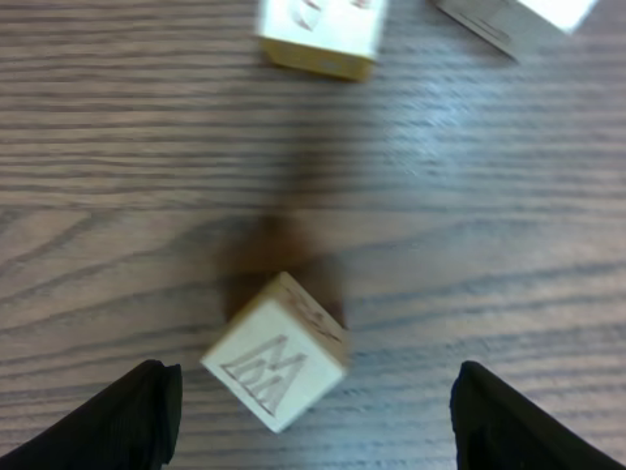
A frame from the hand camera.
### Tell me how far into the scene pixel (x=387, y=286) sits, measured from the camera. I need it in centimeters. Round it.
14cm.

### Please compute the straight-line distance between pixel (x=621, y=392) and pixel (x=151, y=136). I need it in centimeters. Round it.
18cm.

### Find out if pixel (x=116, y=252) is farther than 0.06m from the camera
Yes.

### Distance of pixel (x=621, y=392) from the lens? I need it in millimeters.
144mm.

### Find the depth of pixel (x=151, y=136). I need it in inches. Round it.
6in.

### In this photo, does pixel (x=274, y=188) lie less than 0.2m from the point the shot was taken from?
Yes.

